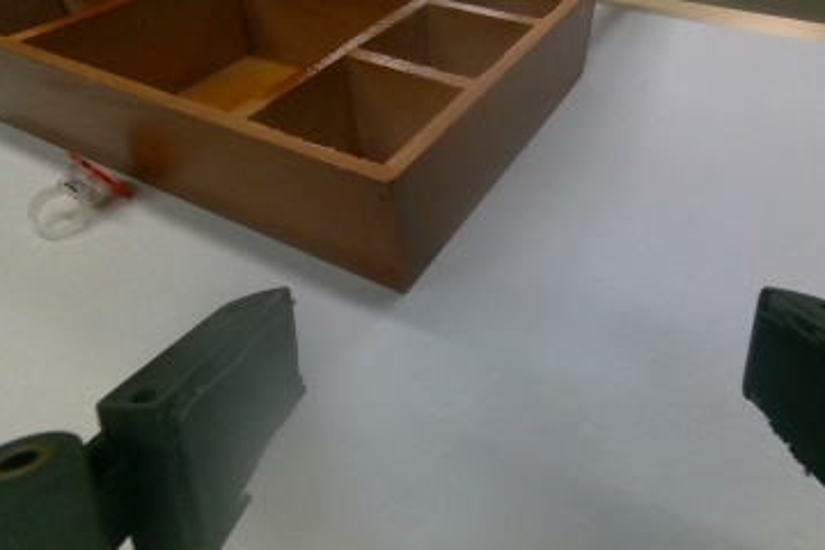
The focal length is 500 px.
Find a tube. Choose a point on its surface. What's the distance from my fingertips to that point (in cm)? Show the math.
Where the fingertips would meet: pixel (515, 303), depth ≈ 11.2 cm
Tube: pixel (69, 198), depth ≈ 21.5 cm
Forward = object depth − fingertip depth = 21.5 − 11.2 = 10.3 cm
Right of the fingertips ≈ -18.6 cm
Down from the fingertips ≈ -4.0 cm
Distance = √(forward² + right² + down²) = √(10.3² + (-18.6)² + (-4.0)²) = 21.6 cm
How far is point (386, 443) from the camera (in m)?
0.142
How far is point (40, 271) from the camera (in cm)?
18.6
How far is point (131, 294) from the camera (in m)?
0.179
